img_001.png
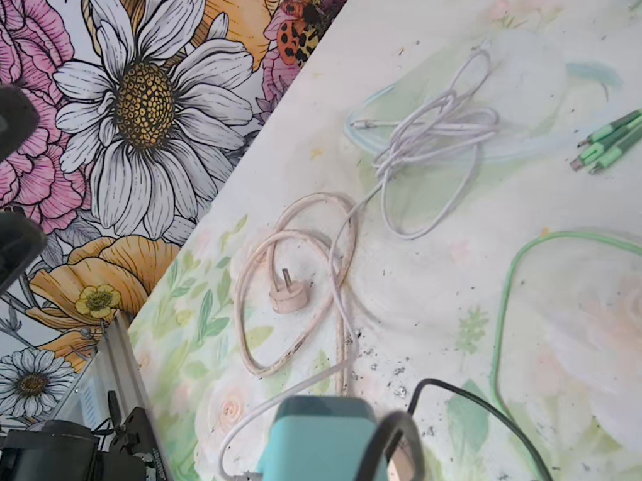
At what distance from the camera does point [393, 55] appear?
52.2 cm
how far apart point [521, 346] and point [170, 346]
43.7 cm
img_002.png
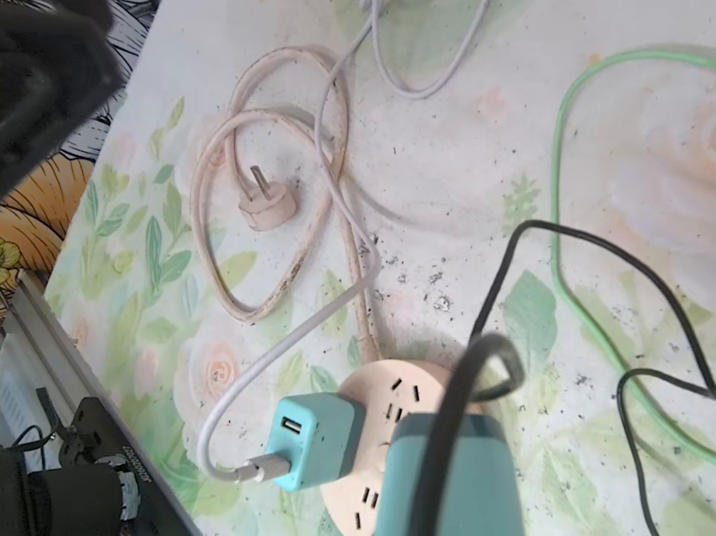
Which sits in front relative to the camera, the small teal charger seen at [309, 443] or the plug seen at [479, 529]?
the plug
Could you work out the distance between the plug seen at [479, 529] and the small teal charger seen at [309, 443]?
17.0 cm
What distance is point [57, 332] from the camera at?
56.0 cm
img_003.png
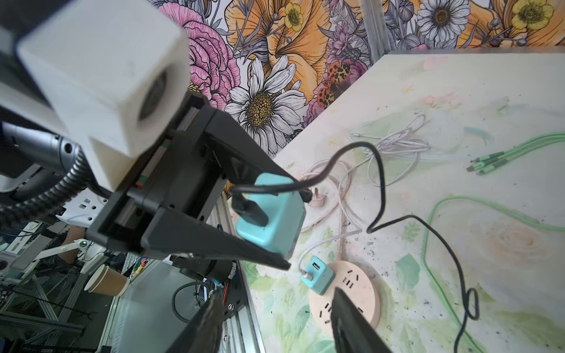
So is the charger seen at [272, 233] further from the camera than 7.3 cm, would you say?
yes
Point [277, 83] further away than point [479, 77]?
yes
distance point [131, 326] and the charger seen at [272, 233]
75.9 cm
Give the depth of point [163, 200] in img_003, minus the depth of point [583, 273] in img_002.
-12.7 cm
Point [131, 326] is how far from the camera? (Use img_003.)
60.0 cm
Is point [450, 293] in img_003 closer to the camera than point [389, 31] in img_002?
yes
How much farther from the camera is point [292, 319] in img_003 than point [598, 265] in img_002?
11.6 cm
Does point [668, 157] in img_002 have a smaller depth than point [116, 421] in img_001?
yes
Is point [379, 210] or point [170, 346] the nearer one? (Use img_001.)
point [379, 210]
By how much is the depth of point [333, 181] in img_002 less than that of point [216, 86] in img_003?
24.3 cm
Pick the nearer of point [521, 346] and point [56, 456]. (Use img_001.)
point [521, 346]
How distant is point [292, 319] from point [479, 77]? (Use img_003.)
58.0 cm
